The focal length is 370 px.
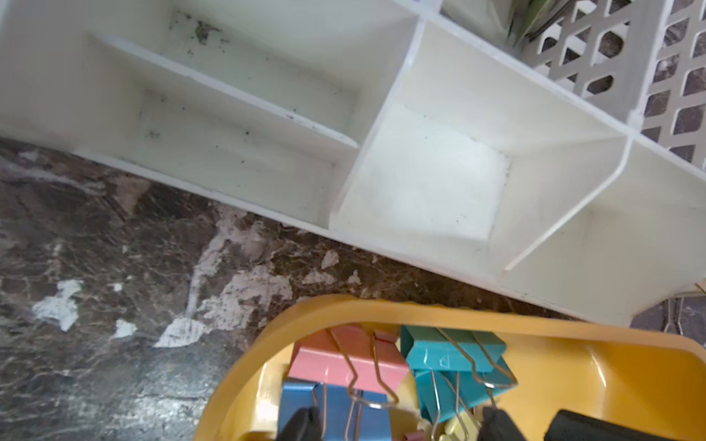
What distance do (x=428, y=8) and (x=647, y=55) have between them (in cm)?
8.1

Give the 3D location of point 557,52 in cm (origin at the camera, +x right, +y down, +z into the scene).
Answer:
(9.7, -7.4, 16.1)

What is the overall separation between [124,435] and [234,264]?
0.080 metres

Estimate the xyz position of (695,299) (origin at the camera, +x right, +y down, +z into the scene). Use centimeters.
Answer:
(25.2, 5.4, 23.7)

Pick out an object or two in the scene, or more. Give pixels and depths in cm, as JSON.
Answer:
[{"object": "blue clip", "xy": [342, 412], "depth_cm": 16.6}, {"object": "tall cream file organiser", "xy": [427, 166], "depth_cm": 16.3}]

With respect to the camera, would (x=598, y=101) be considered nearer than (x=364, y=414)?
Yes

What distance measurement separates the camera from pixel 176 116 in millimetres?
156

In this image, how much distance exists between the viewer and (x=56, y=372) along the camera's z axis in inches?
6.45

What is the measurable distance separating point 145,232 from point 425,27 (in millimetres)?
138

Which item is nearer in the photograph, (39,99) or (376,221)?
(39,99)

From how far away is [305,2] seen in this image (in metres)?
0.111

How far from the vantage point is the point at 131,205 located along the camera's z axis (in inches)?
6.54

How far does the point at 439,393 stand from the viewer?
17.7cm

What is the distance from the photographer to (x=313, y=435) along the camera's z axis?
3.35 inches

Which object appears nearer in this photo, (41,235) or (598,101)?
(598,101)

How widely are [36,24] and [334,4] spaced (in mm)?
67

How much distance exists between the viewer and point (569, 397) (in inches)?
8.34

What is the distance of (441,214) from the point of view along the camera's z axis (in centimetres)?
16.5
